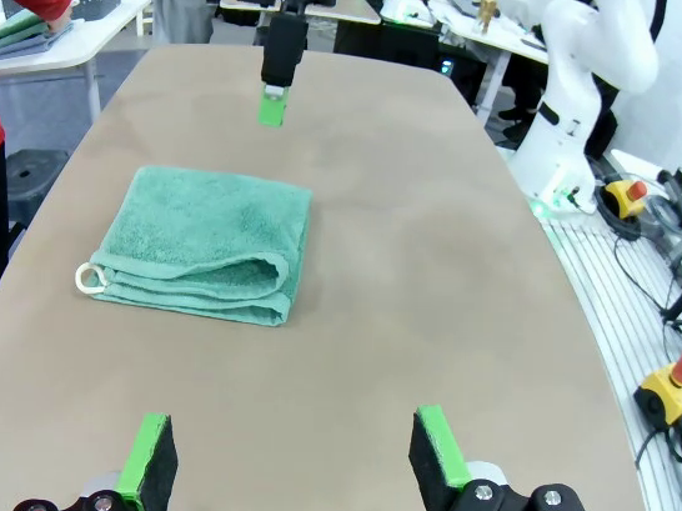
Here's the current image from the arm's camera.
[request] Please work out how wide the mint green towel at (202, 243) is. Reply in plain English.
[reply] Around 181 mm across.
